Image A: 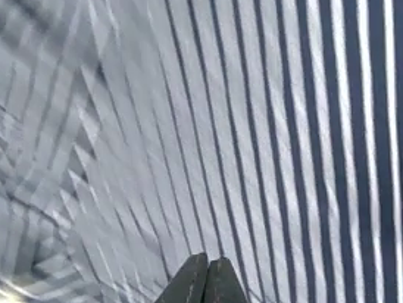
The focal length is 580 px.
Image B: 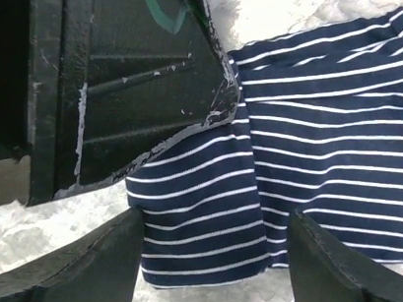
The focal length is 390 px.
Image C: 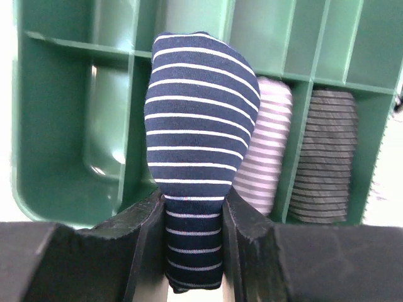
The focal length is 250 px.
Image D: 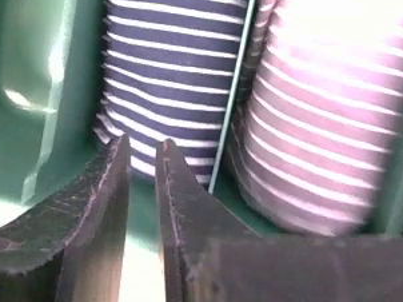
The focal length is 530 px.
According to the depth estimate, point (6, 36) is twenty-four centimetres from the camera.
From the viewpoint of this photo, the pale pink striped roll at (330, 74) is seventeen centimetres away.
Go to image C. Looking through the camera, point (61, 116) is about twenty centimetres away.
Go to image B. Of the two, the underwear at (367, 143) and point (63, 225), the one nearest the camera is the underwear at (367, 143).
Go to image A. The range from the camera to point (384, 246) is seventeen centimetres.
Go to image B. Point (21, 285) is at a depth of eight centimetres.
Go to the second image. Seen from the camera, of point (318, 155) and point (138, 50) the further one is point (318, 155).
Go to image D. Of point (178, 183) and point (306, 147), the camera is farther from point (306, 147).
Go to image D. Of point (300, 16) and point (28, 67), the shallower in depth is point (300, 16).
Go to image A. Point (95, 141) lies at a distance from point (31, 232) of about six centimetres.
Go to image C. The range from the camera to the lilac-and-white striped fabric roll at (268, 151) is eighteen centimetres.
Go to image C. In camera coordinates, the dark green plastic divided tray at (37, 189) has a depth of eighteen centimetres.
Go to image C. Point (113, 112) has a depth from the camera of twenty-three centimetres.
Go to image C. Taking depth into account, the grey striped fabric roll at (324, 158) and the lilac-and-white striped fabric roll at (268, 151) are four centimetres apart.
